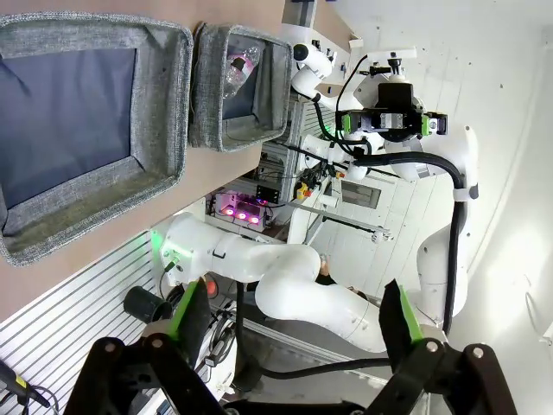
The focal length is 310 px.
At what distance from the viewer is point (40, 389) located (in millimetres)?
440

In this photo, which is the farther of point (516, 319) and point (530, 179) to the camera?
point (530, 179)

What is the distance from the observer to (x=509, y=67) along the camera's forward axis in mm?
2264

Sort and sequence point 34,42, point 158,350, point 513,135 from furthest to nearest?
point 513,135 > point 34,42 > point 158,350

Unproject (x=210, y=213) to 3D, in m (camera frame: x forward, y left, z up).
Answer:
(2.539, 0.575, -0.008)

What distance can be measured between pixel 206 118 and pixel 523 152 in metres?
3.337

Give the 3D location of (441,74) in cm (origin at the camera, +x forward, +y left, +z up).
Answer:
(258.7, -157.7, 134.1)

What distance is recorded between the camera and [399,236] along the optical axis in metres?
3.402

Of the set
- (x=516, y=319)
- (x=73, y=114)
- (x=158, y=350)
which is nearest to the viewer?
(x=158, y=350)

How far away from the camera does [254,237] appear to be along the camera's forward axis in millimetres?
2038

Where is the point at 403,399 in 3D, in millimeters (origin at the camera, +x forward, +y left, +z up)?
(75, -36, -54)

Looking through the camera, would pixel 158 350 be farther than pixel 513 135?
No

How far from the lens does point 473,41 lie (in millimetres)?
2324

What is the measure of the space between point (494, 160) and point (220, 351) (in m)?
3.120

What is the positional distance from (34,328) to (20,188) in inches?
13.98

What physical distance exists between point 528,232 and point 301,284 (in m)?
2.664

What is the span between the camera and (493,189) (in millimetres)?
2803

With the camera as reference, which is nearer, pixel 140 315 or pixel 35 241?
pixel 35 241

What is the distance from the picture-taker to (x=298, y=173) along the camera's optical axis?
5.933 feet

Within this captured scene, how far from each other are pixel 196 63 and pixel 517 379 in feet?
9.105

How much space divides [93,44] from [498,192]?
11.714 feet

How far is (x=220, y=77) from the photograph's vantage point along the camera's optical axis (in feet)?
1.495

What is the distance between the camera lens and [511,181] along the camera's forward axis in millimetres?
2675
